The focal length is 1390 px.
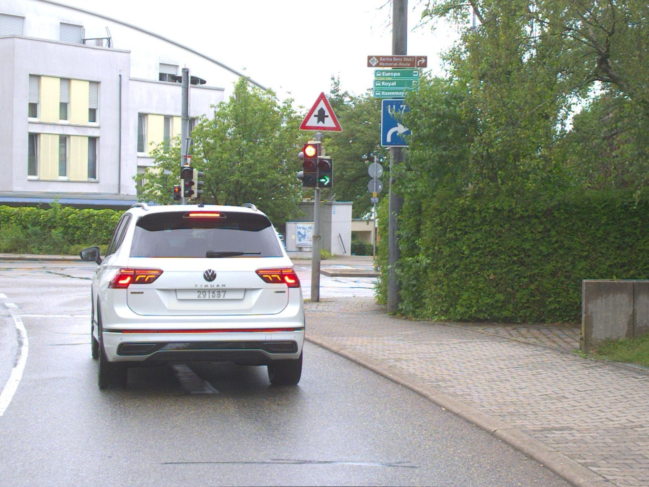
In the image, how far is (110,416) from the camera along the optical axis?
35.9ft

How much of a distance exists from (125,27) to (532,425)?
218 ft

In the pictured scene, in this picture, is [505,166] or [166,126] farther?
[166,126]

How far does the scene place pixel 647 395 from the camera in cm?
1146

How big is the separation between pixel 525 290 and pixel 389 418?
9260 millimetres

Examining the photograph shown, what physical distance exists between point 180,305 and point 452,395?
8.18 ft

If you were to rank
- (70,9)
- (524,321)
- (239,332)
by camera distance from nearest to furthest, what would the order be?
(239,332), (524,321), (70,9)

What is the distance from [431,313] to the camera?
21.1m

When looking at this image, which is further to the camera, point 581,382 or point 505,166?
point 505,166

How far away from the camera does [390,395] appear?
12.3m

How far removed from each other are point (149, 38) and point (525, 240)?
58.8 m

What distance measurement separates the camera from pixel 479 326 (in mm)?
19788

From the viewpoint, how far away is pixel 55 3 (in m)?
70.2

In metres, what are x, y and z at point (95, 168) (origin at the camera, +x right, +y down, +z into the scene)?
(-11.49, -3.73, 69.72)

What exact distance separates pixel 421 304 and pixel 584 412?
1066 centimetres

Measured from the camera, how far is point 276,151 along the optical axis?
174ft

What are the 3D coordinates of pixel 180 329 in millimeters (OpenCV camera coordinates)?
(-1179, 701, 11350)

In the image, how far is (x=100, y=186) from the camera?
70.0 m

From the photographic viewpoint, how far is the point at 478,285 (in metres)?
19.9

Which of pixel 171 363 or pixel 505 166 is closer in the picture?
pixel 171 363

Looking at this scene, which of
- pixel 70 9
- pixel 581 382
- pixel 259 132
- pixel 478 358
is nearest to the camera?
pixel 581 382

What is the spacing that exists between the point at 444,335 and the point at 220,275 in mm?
7071

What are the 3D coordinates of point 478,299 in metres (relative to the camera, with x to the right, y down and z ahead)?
(2.21, 0.79, 19.91)
